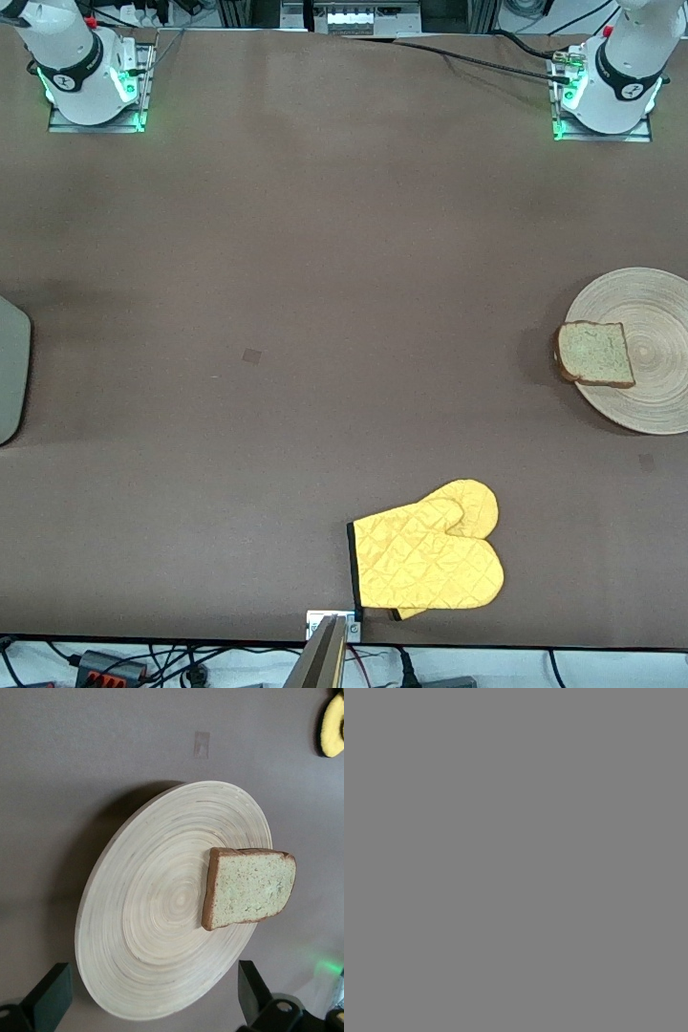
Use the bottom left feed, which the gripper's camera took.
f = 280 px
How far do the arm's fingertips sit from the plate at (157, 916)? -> Right now, the plate at (157, 916) is 18.2 centimetres from the gripper tips.
